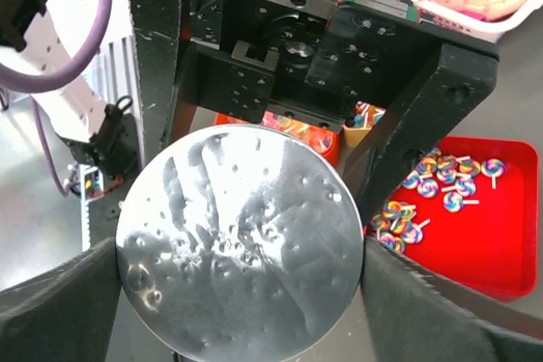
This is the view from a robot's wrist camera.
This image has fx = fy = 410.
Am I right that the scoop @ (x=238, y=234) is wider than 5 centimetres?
Yes.

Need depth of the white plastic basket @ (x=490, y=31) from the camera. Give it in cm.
50.5

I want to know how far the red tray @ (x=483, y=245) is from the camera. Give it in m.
0.498

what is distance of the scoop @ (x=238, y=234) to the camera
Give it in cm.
13.5

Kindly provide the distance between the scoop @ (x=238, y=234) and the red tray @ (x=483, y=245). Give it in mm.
468

